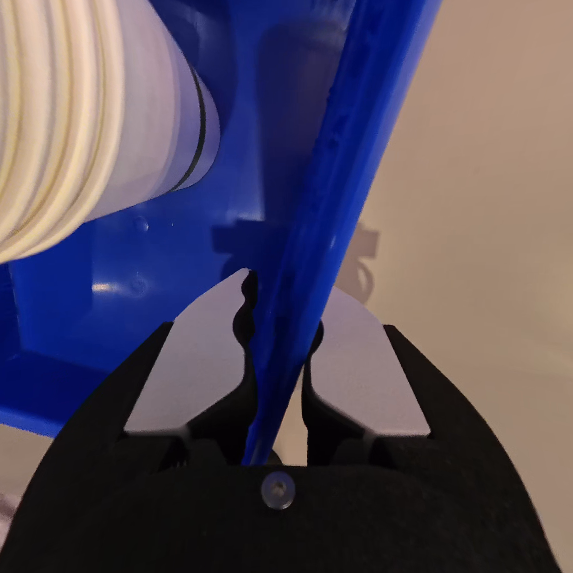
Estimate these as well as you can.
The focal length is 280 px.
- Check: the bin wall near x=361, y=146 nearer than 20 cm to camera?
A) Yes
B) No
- A
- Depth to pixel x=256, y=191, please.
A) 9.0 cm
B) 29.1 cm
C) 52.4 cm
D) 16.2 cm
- D
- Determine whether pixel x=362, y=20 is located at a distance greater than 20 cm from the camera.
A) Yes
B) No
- B
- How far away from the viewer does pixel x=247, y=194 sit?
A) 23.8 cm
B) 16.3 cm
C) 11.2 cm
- B
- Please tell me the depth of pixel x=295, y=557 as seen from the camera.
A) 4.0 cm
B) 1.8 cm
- A
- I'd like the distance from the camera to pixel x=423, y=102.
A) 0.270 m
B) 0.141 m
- B
